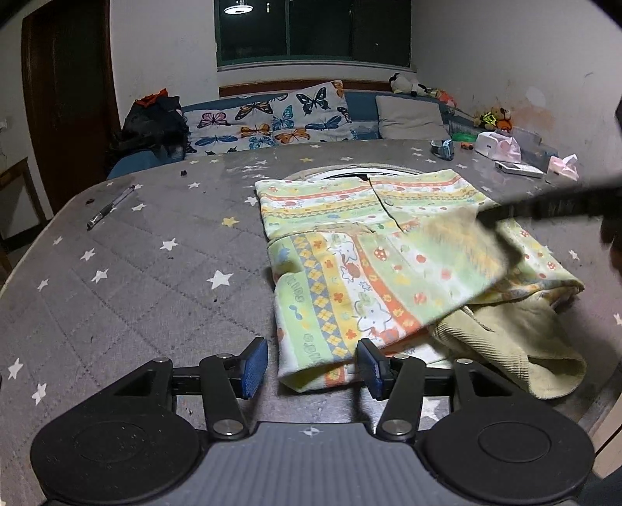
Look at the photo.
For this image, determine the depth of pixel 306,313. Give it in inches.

6.9 in.

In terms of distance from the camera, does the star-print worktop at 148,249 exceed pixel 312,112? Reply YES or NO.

NO.

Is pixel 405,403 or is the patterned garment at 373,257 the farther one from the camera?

The patterned garment at 373,257.

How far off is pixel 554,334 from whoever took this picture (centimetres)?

16.6 cm.

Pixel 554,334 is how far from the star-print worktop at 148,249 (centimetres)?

40.2 cm.

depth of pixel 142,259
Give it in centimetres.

27.1 cm.

